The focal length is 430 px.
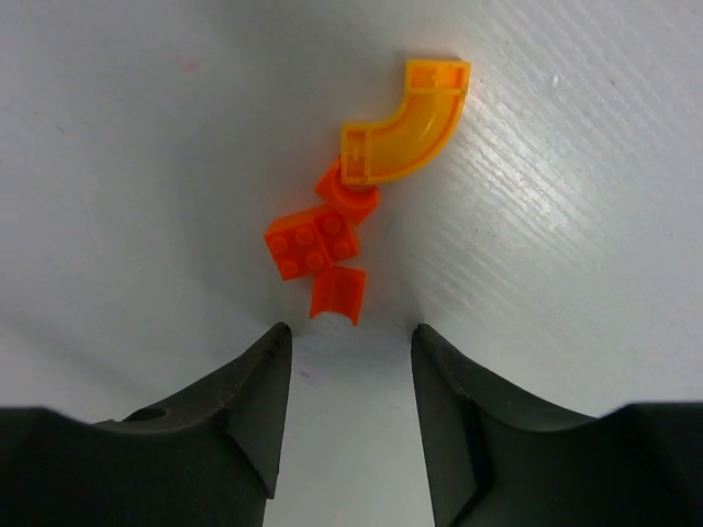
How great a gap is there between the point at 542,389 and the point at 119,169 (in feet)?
0.527

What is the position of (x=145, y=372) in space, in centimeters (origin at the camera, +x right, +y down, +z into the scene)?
(-8.0, 4.0, 16.2)

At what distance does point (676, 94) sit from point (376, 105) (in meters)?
0.079

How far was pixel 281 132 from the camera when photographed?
0.121 metres

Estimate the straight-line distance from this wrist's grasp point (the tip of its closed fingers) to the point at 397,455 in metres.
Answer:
0.064

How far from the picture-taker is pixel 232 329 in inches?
5.98

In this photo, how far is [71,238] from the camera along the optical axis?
0.139 meters

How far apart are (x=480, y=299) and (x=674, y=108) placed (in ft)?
0.246

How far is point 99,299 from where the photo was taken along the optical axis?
0.486ft

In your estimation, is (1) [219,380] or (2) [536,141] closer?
(1) [219,380]

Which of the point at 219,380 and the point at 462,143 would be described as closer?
the point at 219,380

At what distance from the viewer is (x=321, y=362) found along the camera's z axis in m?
0.157

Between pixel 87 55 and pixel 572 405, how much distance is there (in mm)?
194

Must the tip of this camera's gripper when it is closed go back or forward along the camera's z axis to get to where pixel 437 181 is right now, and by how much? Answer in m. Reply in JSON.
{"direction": "back", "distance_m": 0.023}

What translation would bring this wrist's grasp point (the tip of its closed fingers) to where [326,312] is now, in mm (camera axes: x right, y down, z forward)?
(-8, -8, -2)

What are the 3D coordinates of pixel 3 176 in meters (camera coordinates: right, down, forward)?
(-0.108, -0.028, 0.130)

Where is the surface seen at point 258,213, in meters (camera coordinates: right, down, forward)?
(-0.030, -0.016, 0.132)

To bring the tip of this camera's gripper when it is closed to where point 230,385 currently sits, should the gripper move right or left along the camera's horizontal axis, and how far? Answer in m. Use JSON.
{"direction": "left", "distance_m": 0.025}

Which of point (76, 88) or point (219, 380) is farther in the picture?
point (76, 88)

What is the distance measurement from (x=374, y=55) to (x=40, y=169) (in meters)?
0.105

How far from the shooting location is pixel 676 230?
13.0 cm

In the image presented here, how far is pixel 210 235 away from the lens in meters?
0.136

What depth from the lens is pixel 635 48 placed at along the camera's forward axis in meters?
0.109

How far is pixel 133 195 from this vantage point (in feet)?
0.430

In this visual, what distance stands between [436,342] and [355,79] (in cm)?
7.5
